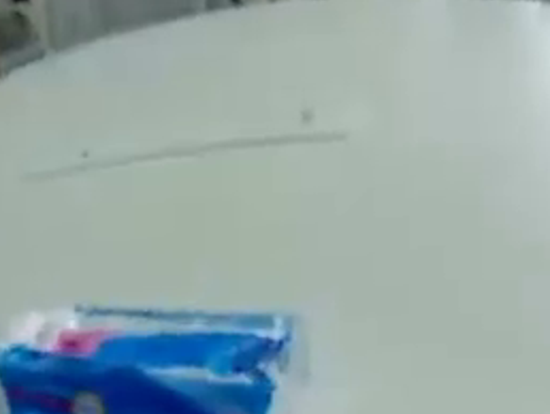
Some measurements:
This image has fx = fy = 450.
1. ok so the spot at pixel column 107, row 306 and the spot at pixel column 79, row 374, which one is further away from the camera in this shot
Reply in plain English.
Seen from the camera, of the spot at pixel column 107, row 306 and the spot at pixel column 79, row 374 the further one is the spot at pixel column 107, row 306.
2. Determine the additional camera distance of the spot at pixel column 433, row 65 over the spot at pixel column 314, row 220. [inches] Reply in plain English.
The range offset of the spot at pixel column 433, row 65 beyond the spot at pixel column 314, row 220 is 7.3 inches.
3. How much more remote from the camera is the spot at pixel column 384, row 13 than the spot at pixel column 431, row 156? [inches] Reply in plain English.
The range offset of the spot at pixel column 384, row 13 beyond the spot at pixel column 431, row 156 is 13.9 inches.
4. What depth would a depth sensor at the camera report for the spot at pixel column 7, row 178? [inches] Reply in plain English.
The distance from the camera to the spot at pixel column 7, row 178 is 15.8 inches.
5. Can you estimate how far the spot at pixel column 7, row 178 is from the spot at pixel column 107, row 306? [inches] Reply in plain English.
The Euclidean distance from the spot at pixel column 107, row 306 to the spot at pixel column 7, row 178 measures 10.4 inches.
